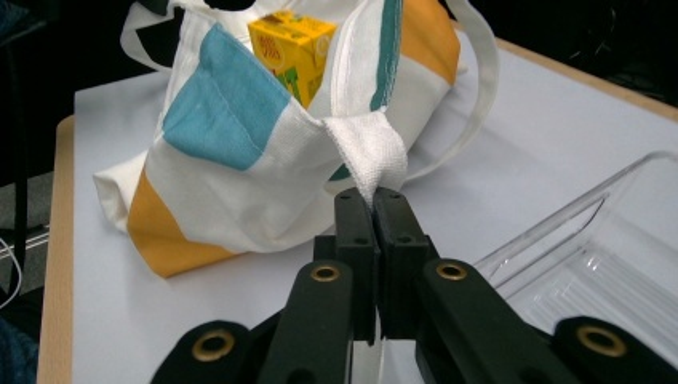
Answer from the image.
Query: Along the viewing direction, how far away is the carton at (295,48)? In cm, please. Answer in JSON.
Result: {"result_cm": 24.3}
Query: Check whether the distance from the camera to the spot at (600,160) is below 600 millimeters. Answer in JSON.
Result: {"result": true}
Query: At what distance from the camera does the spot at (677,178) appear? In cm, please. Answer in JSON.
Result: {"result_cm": 27.5}
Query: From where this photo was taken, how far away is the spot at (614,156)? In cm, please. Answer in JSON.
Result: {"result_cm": 29.6}
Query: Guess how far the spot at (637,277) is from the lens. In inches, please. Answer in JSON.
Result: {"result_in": 8.5}
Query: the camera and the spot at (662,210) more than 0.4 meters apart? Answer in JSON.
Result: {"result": false}
